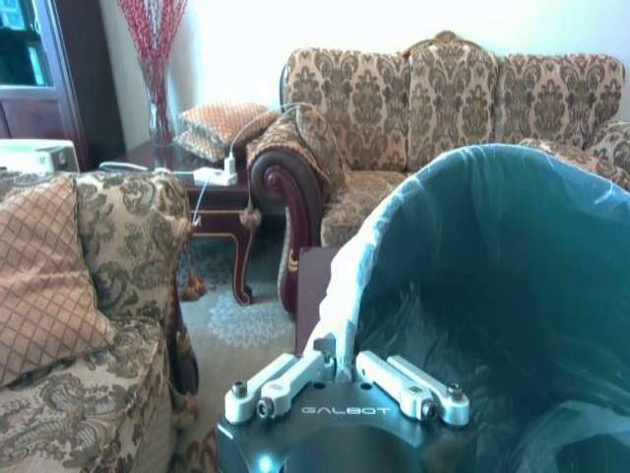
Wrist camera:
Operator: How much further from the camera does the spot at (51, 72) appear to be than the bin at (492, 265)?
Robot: That's about 1.49 metres.
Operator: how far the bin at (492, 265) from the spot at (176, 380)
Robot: Somewhere around 1.07 metres.
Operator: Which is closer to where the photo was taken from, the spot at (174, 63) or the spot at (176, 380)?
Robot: The spot at (176, 380) is the nearer one.
